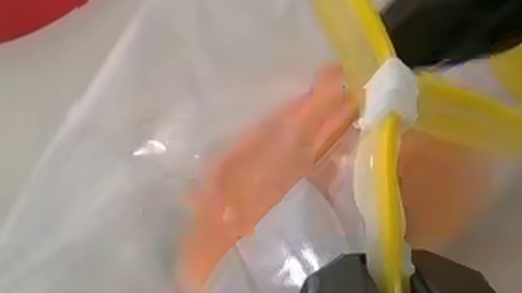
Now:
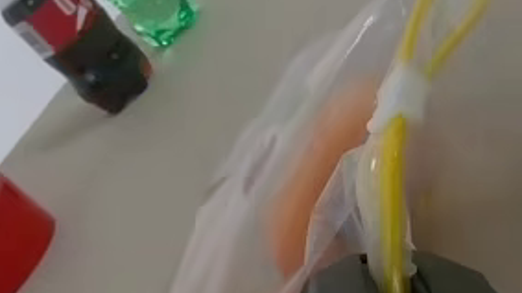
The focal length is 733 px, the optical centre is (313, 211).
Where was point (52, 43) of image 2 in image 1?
out of view
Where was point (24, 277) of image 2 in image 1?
[71, 7]
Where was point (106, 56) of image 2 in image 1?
out of view
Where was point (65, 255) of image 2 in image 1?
out of view
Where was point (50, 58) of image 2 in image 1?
out of view
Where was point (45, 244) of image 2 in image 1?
out of view
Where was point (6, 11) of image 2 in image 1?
out of view
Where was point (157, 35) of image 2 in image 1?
out of view
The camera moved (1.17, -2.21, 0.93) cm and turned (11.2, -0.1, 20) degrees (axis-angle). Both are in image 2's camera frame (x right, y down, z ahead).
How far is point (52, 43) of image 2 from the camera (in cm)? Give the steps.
Same point in image 1: out of view, so can't triangulate
Depth ≈ 55.1 cm
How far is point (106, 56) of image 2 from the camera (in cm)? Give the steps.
Same point in image 1: out of view, so can't triangulate
Depth ≈ 56.9 cm
